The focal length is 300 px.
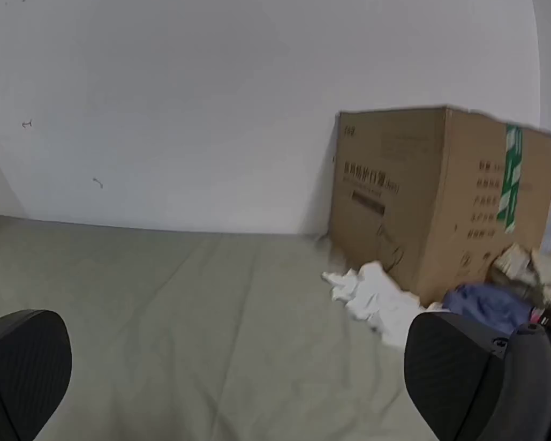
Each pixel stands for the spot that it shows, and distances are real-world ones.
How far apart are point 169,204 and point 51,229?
475 mm

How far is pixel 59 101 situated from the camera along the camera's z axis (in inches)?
35.60

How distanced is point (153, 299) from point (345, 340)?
1.405ft

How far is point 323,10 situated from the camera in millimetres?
991

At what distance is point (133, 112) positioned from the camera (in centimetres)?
98.2

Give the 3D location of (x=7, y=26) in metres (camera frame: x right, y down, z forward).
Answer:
(-1.107, -0.772, 0.736)

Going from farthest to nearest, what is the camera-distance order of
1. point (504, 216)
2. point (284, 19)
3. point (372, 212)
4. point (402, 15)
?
point (402, 15), point (284, 19), point (372, 212), point (504, 216)

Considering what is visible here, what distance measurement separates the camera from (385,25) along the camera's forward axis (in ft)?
3.44

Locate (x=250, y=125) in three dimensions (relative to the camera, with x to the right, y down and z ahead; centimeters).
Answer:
(-8.8, -35.1, 108.3)

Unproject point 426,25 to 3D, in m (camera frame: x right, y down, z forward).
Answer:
(0.714, -0.832, 1.078)

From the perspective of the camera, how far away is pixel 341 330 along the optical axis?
24.65 inches

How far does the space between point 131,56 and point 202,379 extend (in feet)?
3.47

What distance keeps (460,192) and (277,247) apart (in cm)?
63.0

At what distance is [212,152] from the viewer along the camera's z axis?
3.568 ft

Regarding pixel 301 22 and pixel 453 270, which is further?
pixel 301 22

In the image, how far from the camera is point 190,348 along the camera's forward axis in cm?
52.3

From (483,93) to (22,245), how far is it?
2.08 m

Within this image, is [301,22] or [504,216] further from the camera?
[301,22]

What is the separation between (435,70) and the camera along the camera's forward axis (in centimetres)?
115.3

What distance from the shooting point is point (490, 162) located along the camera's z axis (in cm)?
61.4

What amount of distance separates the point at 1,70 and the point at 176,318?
48.62 inches

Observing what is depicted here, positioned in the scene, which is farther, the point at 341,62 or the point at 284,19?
the point at 341,62

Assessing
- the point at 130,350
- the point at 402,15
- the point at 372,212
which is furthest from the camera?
the point at 402,15
